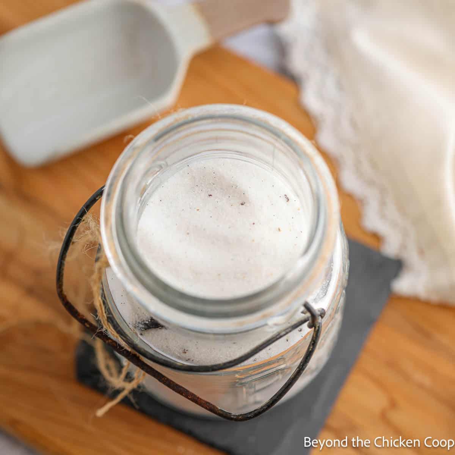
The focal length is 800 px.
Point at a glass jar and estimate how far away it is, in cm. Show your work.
Location: (237, 313)
Edge pixels: (209, 106), (237, 411)
Size in the image = √((237 - 209)² + (411 - 106)²) = 306 px
Physical size ≈ 10.2 cm
Depth = focal length · physical size / size in the image = 800 · 10.2 / 306 = 26.7 cm
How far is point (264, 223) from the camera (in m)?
0.28
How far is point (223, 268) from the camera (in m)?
0.27
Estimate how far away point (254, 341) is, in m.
0.27
